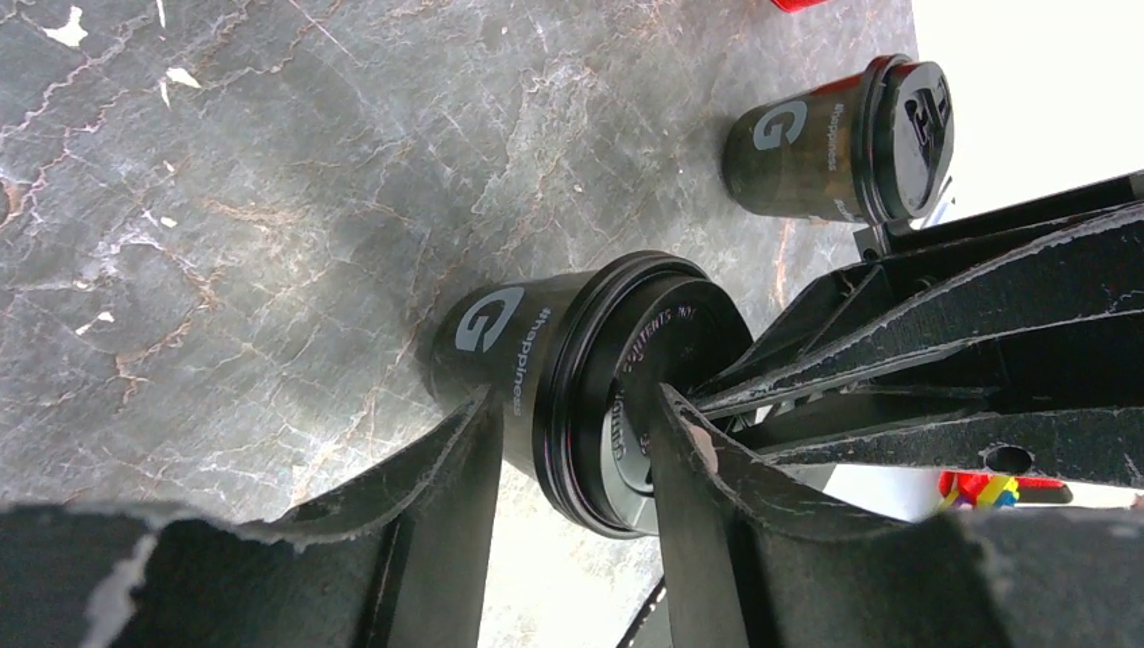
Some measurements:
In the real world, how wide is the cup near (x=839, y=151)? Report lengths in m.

It's about 0.071 m across.

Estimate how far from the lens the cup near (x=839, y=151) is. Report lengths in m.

About 0.288 m.

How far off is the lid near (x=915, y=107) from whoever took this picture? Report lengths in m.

Roughly 0.291 m from the viewpoint.

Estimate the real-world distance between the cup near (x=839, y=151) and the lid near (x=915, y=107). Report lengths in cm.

Straight line: 4.6 cm.

